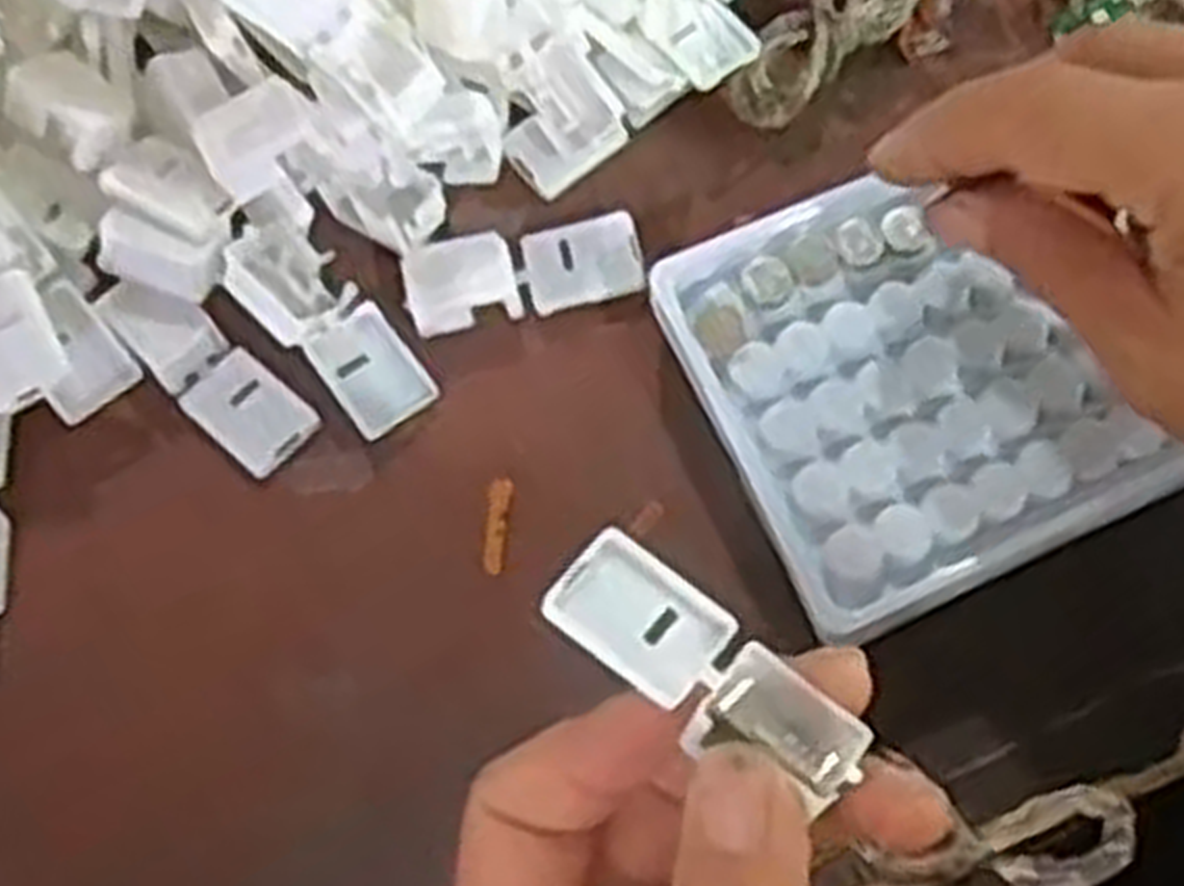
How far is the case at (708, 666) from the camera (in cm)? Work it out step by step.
Endpoints: (567, 566), (846, 792)
Real size ≈ 5.8 cm
Size in the image = √((846 − 567)² + (792 − 566)²) = 359 px
Focal length ≈ 1600 px
Distance from the camera = focal length × real size / size in the image = 1600 × 5.8 / 359 = 25.8 cm
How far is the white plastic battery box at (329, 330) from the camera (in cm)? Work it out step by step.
Endpoints: (243, 227), (417, 415)
Real size ≈ 5.9 cm
Size in the image = √((417 − 243)² + (415 − 227)²) = 256 px
Distance from the camera = focal length × real size / size in the image = 1600 × 5.9 / 256 = 36.9 cm
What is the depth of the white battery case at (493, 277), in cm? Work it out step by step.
Endpoints: (404, 294), (641, 251)
Real size ≈ 5.6 cm
Size in the image = √((641 − 404)² + (294 − 251)²) = 241 px
Distance from the camera = focal length × real size / size in the image = 1600 × 5.6 / 241 = 37.2 cm
